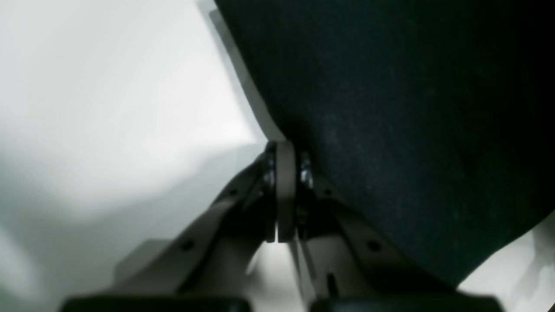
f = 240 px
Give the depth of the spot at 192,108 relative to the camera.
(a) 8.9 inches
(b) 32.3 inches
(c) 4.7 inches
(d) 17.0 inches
c
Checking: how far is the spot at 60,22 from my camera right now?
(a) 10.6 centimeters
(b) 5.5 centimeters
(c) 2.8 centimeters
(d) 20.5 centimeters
a
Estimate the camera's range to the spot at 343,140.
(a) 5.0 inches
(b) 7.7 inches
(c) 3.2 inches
a
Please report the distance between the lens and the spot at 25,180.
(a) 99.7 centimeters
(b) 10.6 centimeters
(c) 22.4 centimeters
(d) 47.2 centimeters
b
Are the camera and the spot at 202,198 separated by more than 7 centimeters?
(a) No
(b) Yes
b
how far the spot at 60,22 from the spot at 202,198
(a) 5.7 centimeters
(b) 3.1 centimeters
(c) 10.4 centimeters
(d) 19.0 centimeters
c
